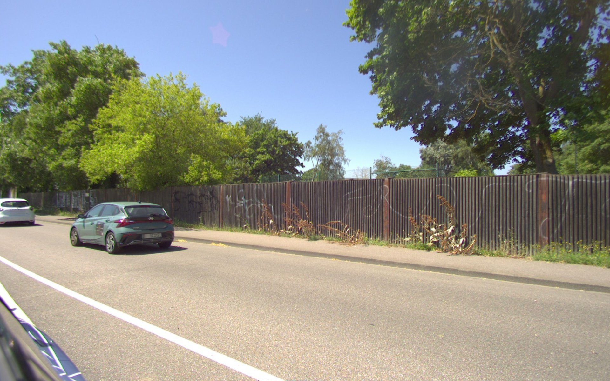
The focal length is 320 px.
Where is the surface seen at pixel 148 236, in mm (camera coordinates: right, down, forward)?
(-3822, 1152, 7999)

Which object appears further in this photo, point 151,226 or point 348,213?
point 348,213

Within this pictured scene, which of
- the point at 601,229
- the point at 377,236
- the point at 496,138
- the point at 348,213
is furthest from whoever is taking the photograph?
the point at 496,138

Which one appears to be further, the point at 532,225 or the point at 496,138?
the point at 496,138

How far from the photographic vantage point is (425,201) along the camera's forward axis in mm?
9441

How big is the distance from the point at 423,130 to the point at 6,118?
35.8 metres

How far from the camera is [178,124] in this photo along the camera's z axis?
54.8 ft

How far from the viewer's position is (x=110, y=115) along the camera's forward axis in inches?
745

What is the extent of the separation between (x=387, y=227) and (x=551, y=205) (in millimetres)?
4155

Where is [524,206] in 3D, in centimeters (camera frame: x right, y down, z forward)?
(567, 41, 803)

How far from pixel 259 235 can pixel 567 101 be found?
1367cm

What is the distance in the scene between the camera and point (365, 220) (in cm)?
1047

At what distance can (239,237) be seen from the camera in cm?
1189

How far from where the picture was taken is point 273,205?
12.9 metres

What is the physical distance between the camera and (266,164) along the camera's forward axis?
68.2 metres

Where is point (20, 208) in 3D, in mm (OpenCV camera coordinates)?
(-14816, 973, 16785)

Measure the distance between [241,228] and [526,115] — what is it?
15300 millimetres

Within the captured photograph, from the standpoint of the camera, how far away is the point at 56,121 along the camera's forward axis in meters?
20.9

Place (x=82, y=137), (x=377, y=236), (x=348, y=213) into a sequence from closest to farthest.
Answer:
(x=377, y=236) < (x=348, y=213) < (x=82, y=137)

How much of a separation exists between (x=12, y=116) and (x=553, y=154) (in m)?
41.9

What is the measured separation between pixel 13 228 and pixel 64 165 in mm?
4136

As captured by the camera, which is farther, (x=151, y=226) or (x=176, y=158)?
(x=176, y=158)

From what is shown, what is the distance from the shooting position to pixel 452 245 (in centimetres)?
888
